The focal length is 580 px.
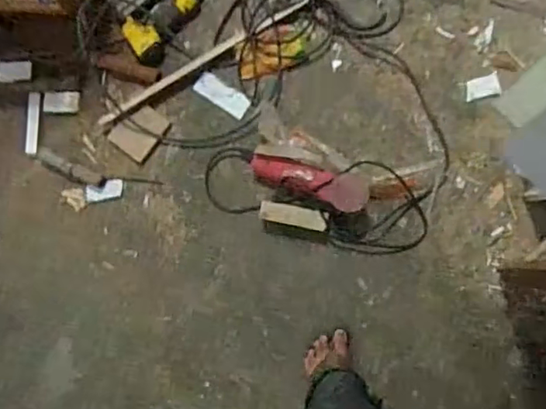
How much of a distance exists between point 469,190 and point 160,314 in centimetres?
81.7

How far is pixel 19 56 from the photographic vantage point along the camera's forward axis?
1.515 meters

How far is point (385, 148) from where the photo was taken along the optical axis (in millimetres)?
1387

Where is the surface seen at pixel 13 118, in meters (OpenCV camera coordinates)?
(-0.683, -0.226, 1.534)

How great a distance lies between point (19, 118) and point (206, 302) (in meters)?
0.692

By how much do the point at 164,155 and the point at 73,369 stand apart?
0.601 metres

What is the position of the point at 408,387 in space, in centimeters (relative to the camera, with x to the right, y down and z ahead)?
(31.0, 42.0, 133.3)

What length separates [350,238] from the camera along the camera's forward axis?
1.372 metres

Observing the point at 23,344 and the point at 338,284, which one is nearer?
the point at 338,284

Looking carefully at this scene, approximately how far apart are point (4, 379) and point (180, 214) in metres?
0.637

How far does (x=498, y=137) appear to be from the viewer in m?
1.334

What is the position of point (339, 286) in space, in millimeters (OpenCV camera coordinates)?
(156, 193, 1374)

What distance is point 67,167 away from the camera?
4.878 feet

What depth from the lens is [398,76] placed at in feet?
4.563

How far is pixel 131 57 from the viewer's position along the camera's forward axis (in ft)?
4.807

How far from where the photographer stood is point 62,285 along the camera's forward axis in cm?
151.4

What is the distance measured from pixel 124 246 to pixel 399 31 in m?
0.867

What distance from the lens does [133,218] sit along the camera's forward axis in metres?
1.492

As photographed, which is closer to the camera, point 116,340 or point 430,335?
point 430,335

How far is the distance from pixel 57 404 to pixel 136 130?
2.413ft

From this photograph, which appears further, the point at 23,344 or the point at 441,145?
the point at 23,344
